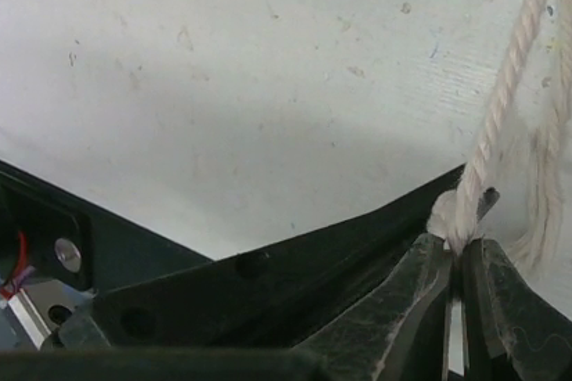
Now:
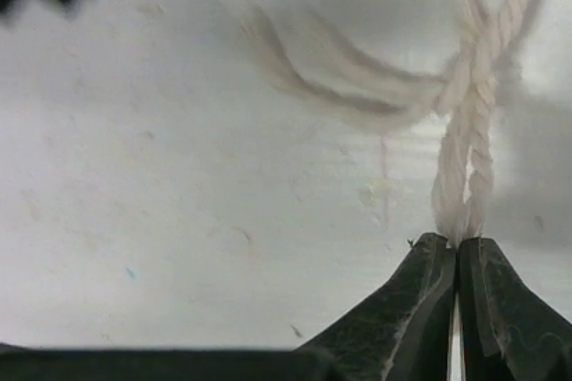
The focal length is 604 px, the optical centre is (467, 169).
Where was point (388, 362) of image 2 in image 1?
on the gripper
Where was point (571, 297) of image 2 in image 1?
out of view
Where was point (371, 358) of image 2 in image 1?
on the gripper
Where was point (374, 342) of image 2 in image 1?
on the gripper
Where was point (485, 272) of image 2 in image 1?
on the gripper
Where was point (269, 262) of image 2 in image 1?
hidden
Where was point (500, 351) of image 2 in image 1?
on the gripper
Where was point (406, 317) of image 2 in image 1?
on the gripper
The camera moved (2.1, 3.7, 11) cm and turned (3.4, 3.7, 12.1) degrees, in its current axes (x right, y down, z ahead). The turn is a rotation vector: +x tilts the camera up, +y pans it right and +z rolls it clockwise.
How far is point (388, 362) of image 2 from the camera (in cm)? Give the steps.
Same point in image 1: it moves with the camera, so can't triangulate
Depth by eye ≈ 7.0 cm
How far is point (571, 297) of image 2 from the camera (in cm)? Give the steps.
Same point in image 1: out of view, so can't triangulate
Depth by eye ≈ 18.6 cm
